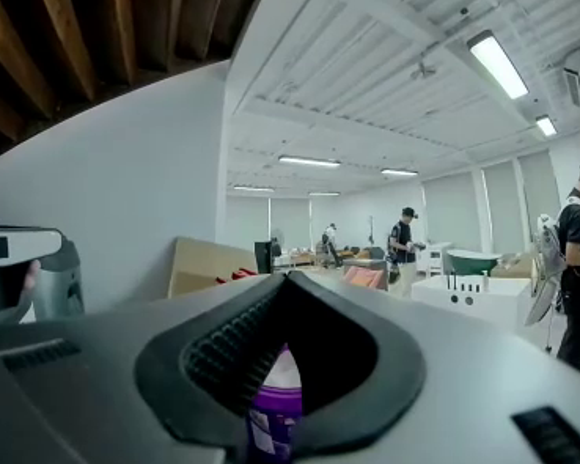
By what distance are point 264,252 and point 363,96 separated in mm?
4422

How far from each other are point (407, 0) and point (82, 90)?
2140mm

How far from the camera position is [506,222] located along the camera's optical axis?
11.930ft

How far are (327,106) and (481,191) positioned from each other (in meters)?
3.720

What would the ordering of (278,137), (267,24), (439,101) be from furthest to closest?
(278,137) > (439,101) > (267,24)

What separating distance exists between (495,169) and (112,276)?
18.898ft

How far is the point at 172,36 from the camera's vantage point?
963 millimetres

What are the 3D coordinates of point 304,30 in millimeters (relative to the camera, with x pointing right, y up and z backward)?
(105, 1419, -1291)

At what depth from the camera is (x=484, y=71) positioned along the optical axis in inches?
58.97

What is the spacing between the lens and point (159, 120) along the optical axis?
1.352 meters

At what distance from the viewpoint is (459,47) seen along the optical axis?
1242mm

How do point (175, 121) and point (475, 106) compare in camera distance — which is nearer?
point (175, 121)

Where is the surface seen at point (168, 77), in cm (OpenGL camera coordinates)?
(-87.9, 103.3, -132.0)

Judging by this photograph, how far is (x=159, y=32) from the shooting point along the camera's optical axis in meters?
0.883

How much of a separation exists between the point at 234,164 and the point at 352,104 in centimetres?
257.2

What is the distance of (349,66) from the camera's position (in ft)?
5.691

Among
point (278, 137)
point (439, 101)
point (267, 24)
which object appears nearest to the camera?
point (267, 24)

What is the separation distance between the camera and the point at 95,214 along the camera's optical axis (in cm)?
123.5

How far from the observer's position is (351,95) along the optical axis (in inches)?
88.27

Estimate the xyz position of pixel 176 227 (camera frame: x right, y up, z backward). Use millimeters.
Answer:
(-735, 5, -1496)

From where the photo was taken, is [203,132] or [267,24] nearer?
[267,24]

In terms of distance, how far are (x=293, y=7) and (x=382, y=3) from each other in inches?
20.99

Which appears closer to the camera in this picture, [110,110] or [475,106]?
[110,110]
